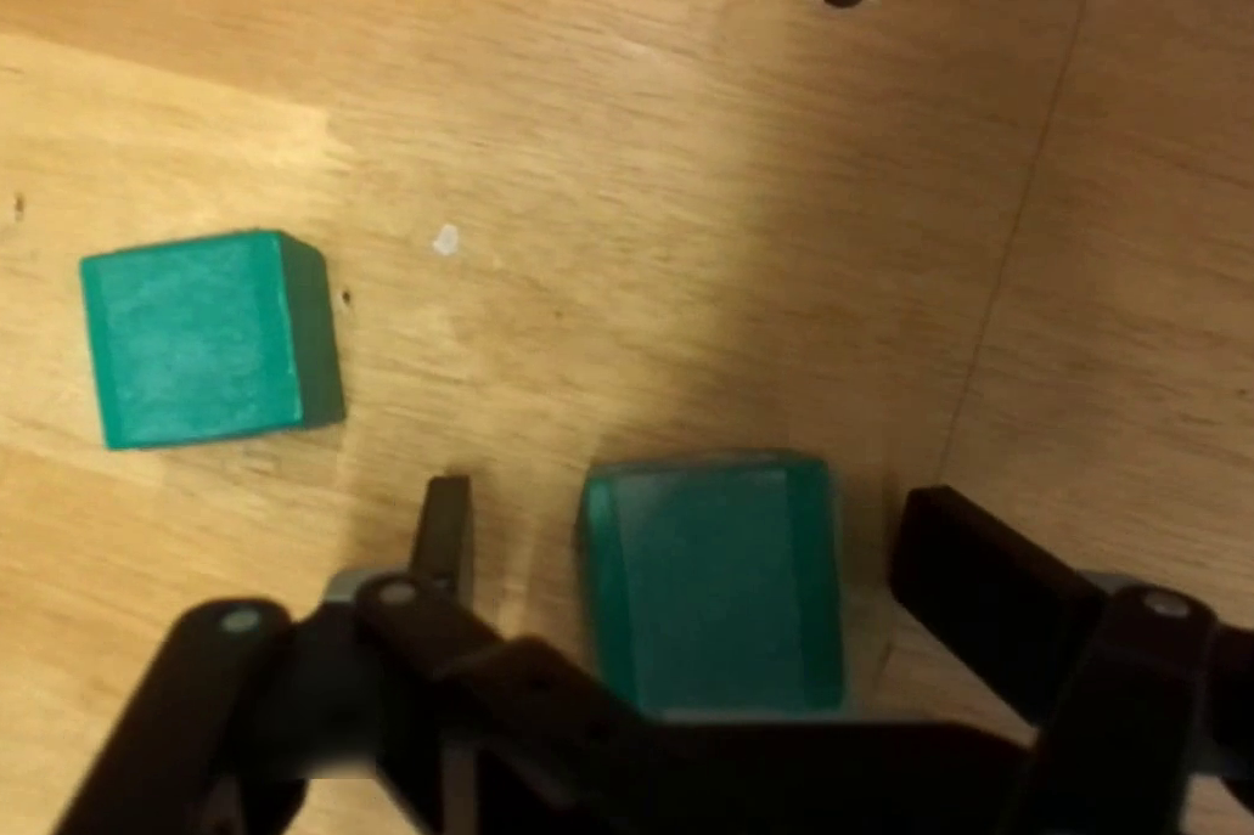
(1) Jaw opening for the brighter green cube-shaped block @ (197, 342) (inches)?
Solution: 1.6 inches
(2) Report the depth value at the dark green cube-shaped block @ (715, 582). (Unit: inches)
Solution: 5.3 inches
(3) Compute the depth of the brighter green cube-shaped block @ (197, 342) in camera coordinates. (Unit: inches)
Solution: 5.7 inches
